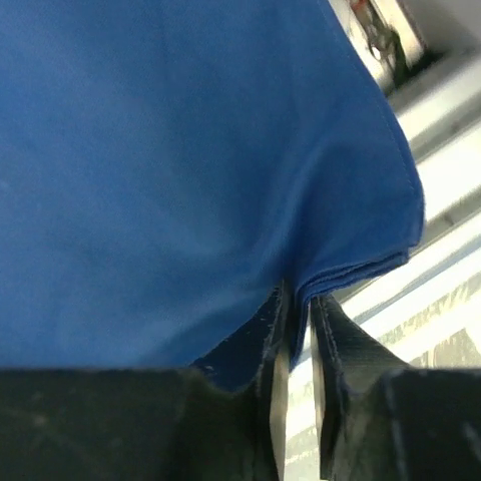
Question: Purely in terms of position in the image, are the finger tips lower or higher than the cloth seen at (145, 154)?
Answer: Lower.

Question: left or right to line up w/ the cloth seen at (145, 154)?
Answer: Left.

